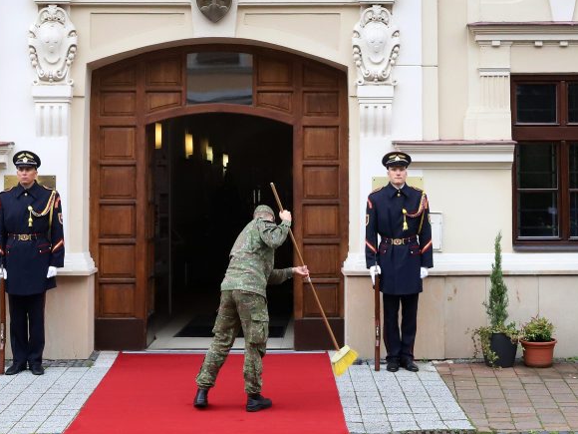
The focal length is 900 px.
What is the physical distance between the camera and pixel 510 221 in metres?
9.62

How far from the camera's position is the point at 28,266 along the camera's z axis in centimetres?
876

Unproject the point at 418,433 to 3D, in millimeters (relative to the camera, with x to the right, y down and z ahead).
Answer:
(990, 1661, 6918)

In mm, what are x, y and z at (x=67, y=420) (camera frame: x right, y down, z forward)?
(-1803, 1653, 7231)

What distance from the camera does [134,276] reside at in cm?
994

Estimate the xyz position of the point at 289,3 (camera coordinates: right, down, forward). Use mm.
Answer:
(3, -2286, 9639)

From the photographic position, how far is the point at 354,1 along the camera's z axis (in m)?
9.65

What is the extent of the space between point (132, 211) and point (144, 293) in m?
0.93

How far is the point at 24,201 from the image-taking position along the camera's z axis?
8858 mm

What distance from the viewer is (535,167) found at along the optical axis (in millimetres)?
9901

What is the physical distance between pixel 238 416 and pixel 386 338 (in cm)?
232

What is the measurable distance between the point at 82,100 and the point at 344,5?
9.83 ft

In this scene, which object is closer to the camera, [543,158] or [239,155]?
[543,158]

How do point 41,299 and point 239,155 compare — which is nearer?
point 41,299

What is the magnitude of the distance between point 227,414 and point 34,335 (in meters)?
2.62

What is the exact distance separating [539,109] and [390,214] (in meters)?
2.27

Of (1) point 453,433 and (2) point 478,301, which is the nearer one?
(1) point 453,433

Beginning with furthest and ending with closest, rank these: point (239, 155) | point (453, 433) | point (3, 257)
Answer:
point (239, 155)
point (3, 257)
point (453, 433)

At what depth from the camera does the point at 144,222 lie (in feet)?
32.8

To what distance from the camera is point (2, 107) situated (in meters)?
9.47

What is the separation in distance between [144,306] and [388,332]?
2.76m

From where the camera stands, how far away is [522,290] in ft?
31.5

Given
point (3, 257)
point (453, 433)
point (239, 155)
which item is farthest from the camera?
point (239, 155)
